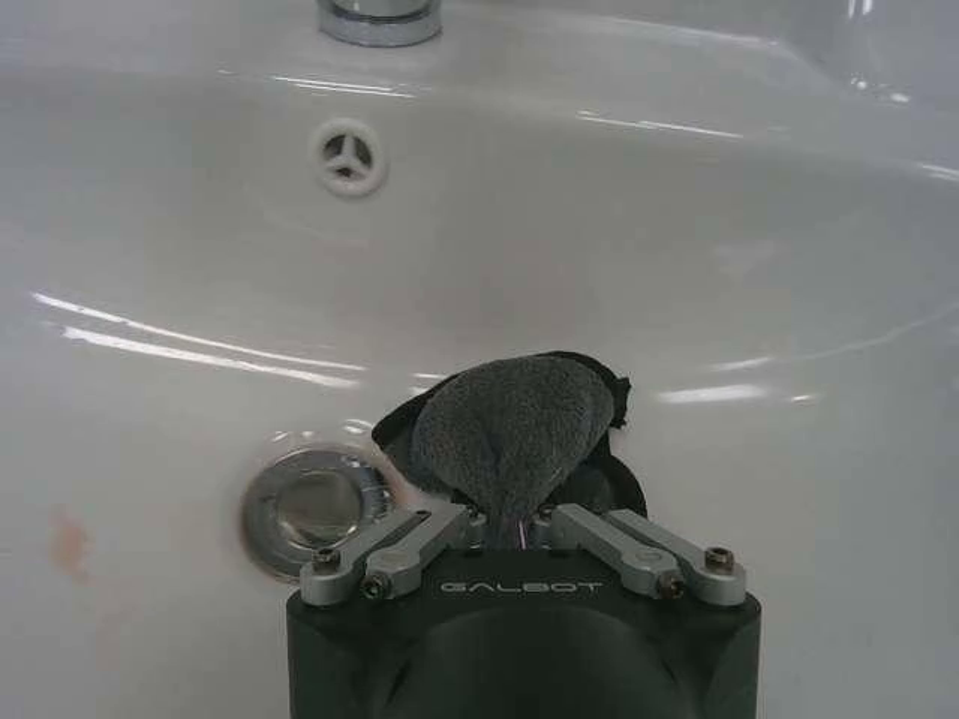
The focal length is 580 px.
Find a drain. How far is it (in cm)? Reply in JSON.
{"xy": [348, 153], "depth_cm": 21.5}
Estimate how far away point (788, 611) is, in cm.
22.6
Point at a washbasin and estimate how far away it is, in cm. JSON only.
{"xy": [670, 190], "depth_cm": 22.7}
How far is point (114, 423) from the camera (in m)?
0.254
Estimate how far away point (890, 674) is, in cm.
21.5
